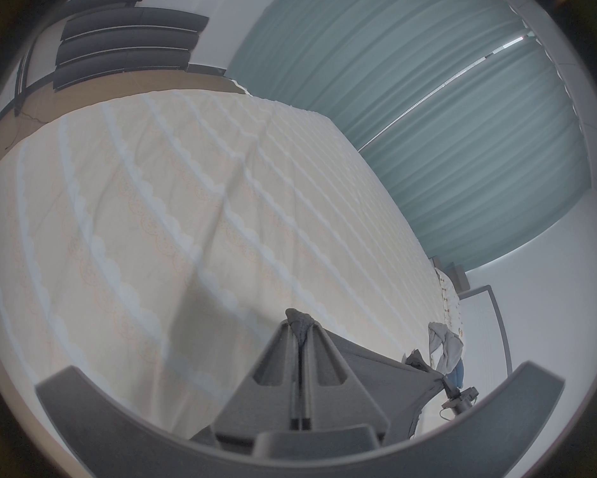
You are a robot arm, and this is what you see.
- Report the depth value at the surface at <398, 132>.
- approx. 1.035 m
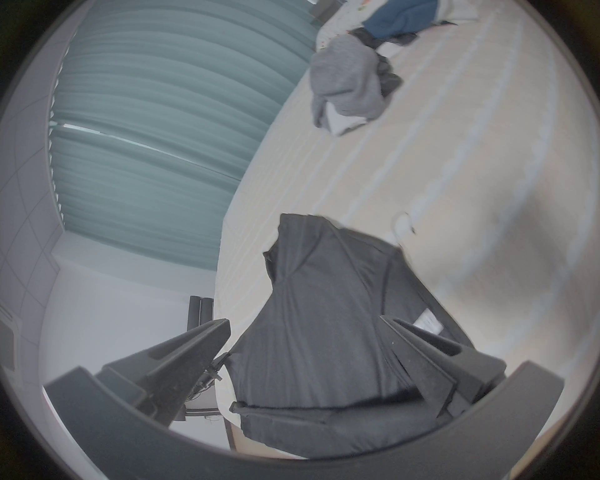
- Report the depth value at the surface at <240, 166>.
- approx. 1.406 m
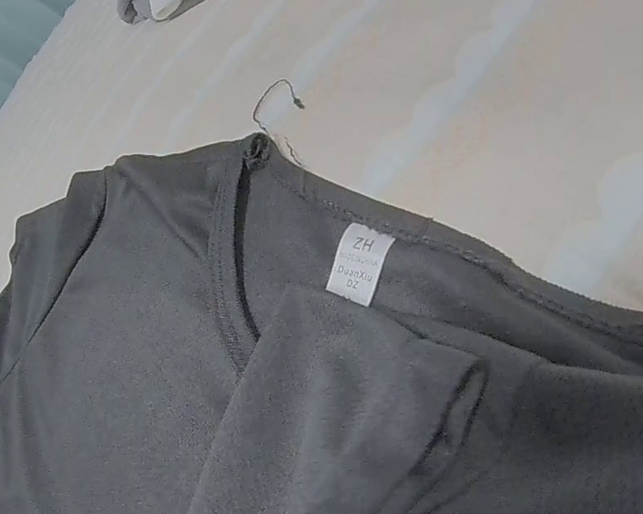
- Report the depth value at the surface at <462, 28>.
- approx. 0.181 m
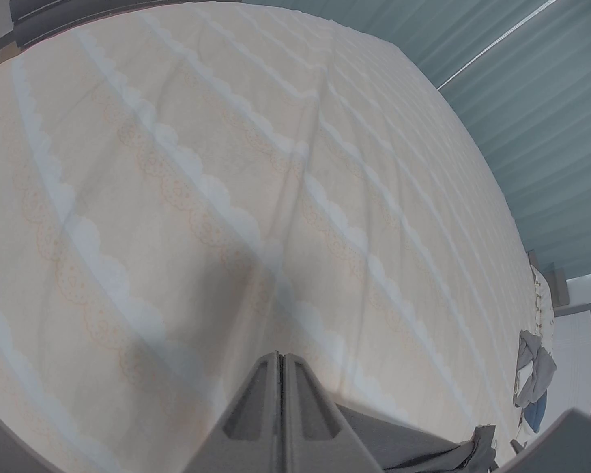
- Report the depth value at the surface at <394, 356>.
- approx. 0.157 m
